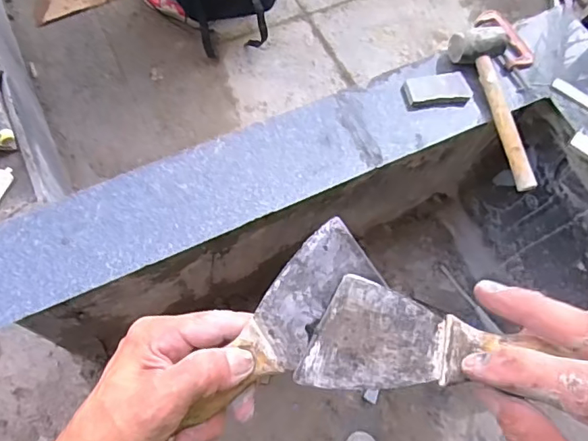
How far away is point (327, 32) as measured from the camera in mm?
1723

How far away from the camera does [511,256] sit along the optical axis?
1561mm

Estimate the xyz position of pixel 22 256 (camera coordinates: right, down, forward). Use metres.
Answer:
(-0.469, 0.063, 0.849)

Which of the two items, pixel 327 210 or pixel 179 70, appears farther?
pixel 179 70

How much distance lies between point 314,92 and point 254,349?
4.522 feet

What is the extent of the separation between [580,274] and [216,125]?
103.0cm

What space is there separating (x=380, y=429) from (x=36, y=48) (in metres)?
1.553

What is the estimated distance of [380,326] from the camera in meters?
0.274

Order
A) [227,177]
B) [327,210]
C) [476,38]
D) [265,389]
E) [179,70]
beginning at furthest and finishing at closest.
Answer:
[179,70] → [265,389] → [327,210] → [476,38] → [227,177]

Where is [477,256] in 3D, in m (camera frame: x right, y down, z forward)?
(0.553, 0.112, 1.639)

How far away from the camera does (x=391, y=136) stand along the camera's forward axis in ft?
3.398

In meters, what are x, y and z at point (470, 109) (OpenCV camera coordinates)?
(0.359, -0.228, 1.106)

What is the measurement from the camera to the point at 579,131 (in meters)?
1.099

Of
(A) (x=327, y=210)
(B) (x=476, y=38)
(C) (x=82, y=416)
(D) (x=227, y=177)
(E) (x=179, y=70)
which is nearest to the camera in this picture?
(C) (x=82, y=416)

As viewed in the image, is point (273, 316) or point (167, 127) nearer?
point (273, 316)

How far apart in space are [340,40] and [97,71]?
0.786 m

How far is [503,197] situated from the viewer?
1.476 metres

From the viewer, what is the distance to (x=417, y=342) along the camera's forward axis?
274 mm

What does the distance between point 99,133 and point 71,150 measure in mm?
98

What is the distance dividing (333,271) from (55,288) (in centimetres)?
69.2

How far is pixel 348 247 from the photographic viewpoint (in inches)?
11.40

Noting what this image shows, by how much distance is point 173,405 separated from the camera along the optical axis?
0.271 metres

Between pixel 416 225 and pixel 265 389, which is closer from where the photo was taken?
pixel 265 389
